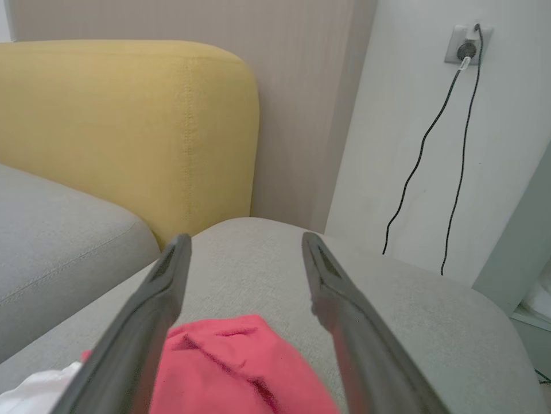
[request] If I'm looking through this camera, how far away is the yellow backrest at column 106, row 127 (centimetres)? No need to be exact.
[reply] 60
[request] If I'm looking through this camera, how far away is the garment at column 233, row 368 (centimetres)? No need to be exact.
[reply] 20
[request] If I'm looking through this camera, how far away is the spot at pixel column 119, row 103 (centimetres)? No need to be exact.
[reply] 57
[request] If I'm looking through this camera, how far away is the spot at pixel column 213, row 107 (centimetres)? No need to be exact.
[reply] 57
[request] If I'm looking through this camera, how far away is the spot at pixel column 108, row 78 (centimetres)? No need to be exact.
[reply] 57
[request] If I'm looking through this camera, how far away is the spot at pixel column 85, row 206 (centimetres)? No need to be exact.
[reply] 55
